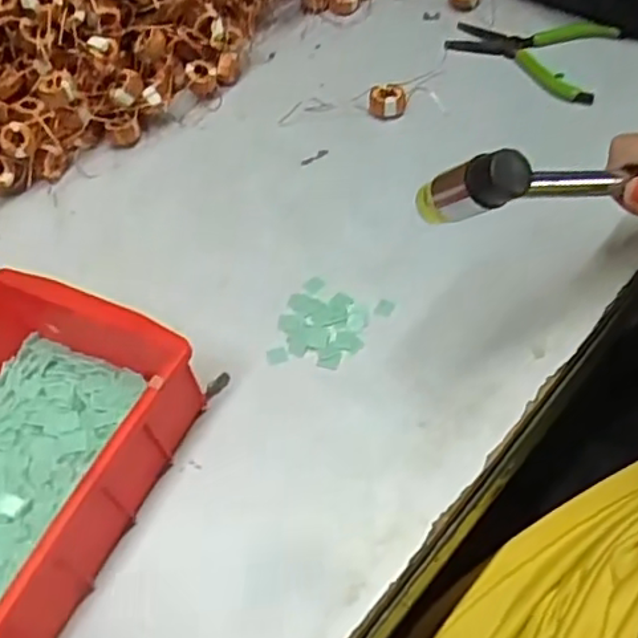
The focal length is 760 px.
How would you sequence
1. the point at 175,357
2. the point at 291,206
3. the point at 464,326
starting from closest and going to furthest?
1. the point at 175,357
2. the point at 464,326
3. the point at 291,206

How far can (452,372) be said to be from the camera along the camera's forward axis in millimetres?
421

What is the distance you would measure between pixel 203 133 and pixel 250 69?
71 millimetres

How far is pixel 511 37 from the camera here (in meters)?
0.561

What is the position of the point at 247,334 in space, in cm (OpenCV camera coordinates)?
(-4.3, 1.0, 45.2)

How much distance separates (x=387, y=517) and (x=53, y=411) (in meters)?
0.194

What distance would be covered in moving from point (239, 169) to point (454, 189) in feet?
0.731

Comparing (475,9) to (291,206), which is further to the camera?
(475,9)

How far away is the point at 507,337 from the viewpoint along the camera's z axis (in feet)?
1.407

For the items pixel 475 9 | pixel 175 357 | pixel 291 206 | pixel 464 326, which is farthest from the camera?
pixel 475 9

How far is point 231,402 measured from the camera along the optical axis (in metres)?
0.430

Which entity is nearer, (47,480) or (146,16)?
(47,480)

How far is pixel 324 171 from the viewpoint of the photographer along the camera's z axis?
0.522 meters

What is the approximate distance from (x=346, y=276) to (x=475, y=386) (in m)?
0.108

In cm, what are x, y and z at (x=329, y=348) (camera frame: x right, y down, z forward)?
(0.6, 1.7, 43.9)

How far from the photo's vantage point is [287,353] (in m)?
0.441

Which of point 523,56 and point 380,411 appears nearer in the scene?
point 380,411

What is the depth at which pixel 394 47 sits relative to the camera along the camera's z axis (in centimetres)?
57.7

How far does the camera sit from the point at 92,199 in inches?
20.99

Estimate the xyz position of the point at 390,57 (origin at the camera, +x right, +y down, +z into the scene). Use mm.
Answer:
(53, -195, 567)

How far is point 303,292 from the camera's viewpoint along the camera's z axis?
1.526ft

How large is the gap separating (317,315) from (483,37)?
26.5cm

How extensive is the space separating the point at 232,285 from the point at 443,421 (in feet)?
0.524
